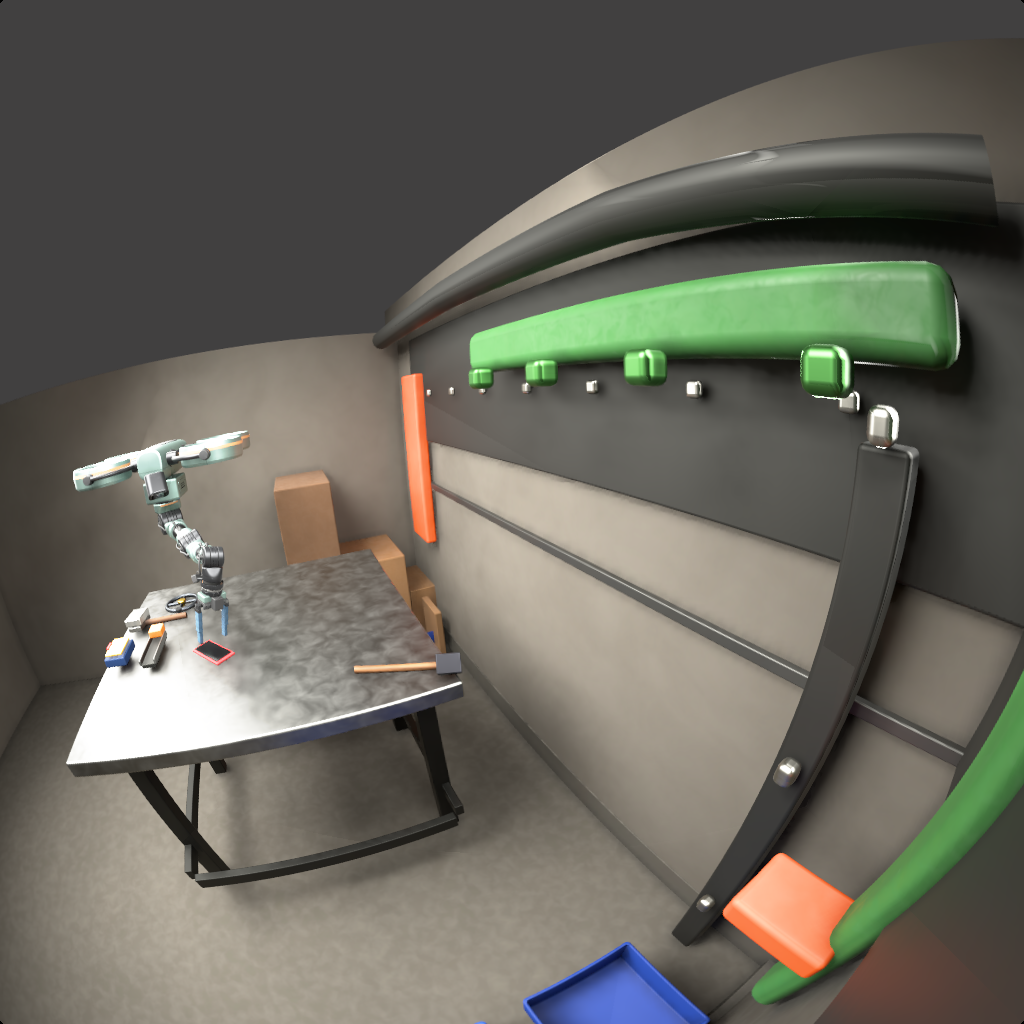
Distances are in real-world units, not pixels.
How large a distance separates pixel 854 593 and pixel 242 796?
7.054 feet

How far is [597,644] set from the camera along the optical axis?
1.203m

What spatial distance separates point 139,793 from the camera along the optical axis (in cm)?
116.7

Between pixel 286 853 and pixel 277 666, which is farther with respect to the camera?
pixel 286 853

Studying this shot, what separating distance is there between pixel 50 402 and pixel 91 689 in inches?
72.26

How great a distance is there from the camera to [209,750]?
0.685m

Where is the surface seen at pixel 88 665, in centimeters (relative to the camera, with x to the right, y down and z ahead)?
(-286.4, 103.8, 181.0)

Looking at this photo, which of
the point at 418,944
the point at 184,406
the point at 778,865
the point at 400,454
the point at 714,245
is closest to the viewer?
the point at 778,865

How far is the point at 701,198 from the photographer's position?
1.554 feet

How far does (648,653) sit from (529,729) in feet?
3.163

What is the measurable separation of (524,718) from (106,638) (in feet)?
8.878

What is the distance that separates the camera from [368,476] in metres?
2.608

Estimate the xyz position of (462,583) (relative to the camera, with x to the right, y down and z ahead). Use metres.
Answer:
(-0.246, 0.355, 2.132)

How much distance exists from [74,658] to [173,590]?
5.651 feet

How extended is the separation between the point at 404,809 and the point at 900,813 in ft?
5.310

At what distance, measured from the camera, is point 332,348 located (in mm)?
2307

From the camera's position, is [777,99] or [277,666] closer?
[777,99]

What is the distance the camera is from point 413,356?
85.42 inches

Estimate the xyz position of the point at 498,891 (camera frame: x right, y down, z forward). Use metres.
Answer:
(-0.045, 1.257, 1.056)

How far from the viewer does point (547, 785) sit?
1525mm

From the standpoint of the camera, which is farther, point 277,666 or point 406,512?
point 406,512

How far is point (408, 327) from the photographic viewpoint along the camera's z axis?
1787mm

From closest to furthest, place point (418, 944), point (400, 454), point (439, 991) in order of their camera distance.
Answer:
point (439, 991) < point (418, 944) < point (400, 454)
